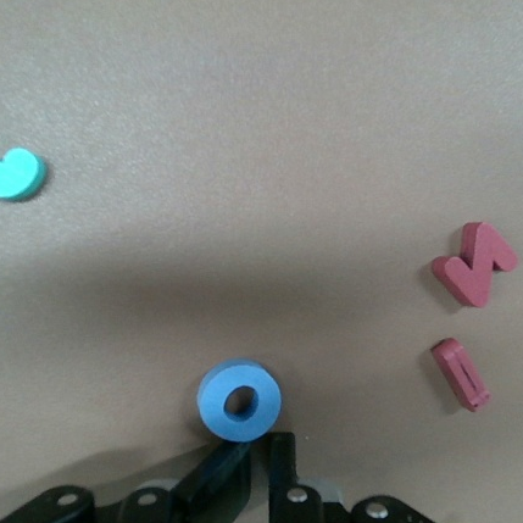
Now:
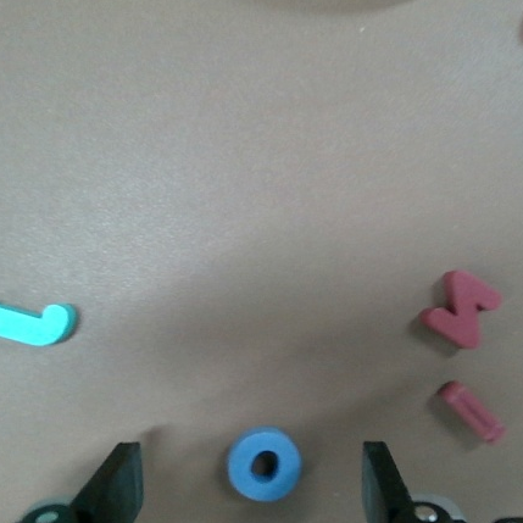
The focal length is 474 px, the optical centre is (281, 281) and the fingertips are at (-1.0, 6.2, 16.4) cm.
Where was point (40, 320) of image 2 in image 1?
[0, 163]
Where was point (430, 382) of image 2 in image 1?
[429, 335]
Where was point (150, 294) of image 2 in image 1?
[143, 168]
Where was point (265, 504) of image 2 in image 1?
[236, 443]
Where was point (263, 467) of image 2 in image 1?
[239, 404]
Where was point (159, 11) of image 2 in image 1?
out of view
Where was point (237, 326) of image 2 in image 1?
[237, 231]
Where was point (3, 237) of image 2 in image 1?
out of view
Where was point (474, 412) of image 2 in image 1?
[466, 374]
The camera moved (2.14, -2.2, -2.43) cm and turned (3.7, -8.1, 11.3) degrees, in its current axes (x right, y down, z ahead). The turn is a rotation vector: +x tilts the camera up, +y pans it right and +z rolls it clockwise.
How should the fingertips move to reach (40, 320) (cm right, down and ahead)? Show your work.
Match in image 1: (0, 163)
Lens distortion: small
Without the rotation = (0, 163) rotated by (-3.7, 8.1, -11.3) degrees = (73, 248)
Shift in y = 248 − 320 = -72 px
Pixels from centre = 248 − 281 = -33 px
Depth = (focal length × move down − pixels from centre × move ahead) ÷ shift = (474 × (-2.2) − (-33) × (-2.43)) ÷ (-72) = (-1042.8 − 80.19) ÷ (-72) = -1122.99 ÷ (-72) = 15.6 cm
Right of the camera = (x − centre x) × depth ÷ focal length = (40 − 281) × 15.6 ÷ 474 = -7.9 cm
Down from the camera = (y − centre y) × depth ÷ focal length = (320 − 281) × 15.6 ÷ 474 = 1.3 cm
From the fingertips = (right, down, depth) − fingertips = (-7.9, 1.3, 15.6) − (-1.0, 6.2, 16.4) = (-6.9, -4.9, -0.8) cm
Between the fingers? no
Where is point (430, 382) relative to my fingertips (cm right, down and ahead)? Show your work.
Match in image 1: (429, 335)
Lens distortion: small
Without the rotation = (429, 335) rotated by (-3.7, 8.1, -11.3) degrees = (519, 331)
Shift in x = 519 − 430 = 89 px
Pixels from centre = 519 − 281 = 238 px
Depth = (focal length × move right − pixels from centre × move ahead) ÷ shift = (474 × 2.14 − 238 × (-2.43)) ÷ 89 = (1014.36 − (-578.34)) ÷ 89 = 1592.7 ÷ 89 = 17.9 cm
Right of the camera = (x − centre x) × depth ÷ focal length = (430 − 281) × 17.9 ÷ 474 = 5.6 cm
Down from the camera = (y − centre y) × depth ÷ focal length = (382 − 281) × 17.9 ÷ 474 = 3.8 cm
From the fingertips = (right, down, depth) − fingertips = (5.6, 3.8, 17.9) − (-1.0, 6.2, 16.4) = (6.6, -2.4, 1.5) cm
Between the fingers? no
